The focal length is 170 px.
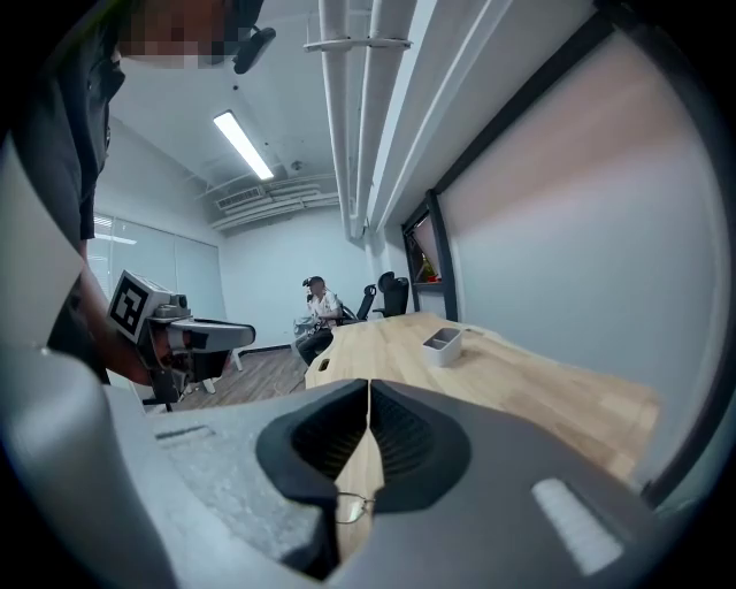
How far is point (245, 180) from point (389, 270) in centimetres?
316.1

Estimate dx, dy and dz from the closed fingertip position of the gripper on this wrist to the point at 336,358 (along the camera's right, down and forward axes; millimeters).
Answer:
(-140, 239, 639)

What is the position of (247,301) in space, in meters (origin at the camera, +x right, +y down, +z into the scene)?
(-2.592, 0.181, 3.267)

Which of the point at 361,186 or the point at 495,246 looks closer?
the point at 495,246

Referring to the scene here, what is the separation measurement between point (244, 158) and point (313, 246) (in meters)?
2.069

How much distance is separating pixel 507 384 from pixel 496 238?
0.969 metres

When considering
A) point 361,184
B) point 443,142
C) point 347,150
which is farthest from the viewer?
point 361,184

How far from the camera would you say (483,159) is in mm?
822

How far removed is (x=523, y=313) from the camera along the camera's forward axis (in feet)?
2.665

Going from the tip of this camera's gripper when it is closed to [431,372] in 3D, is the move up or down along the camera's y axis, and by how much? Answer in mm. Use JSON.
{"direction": "down", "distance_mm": 189}

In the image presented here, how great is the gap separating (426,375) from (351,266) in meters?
3.185

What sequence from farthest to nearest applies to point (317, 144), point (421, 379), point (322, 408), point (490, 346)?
point (317, 144)
point (490, 346)
point (421, 379)
point (322, 408)

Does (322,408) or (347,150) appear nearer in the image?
(322,408)

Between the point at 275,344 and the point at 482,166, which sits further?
the point at 275,344

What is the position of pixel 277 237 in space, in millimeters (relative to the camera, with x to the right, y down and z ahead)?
(-1958, -1202, 3374)

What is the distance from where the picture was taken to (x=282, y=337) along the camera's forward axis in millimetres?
3360

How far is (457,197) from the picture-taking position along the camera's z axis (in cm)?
122.1

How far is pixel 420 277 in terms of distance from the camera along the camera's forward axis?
251.8 cm

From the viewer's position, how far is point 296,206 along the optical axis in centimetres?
313.5

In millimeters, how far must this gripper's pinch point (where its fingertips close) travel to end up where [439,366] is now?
496

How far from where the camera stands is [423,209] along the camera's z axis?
5.647 feet

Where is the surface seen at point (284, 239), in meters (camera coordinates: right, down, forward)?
(-1.796, -1.143, 3.390)

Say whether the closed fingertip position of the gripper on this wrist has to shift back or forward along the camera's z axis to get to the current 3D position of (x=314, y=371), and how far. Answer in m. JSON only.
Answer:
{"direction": "forward", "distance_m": 0.532}

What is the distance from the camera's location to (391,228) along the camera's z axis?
252.0 centimetres

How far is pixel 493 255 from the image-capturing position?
0.998 meters

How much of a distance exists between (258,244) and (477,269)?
3974mm

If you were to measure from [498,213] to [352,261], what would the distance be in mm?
2891
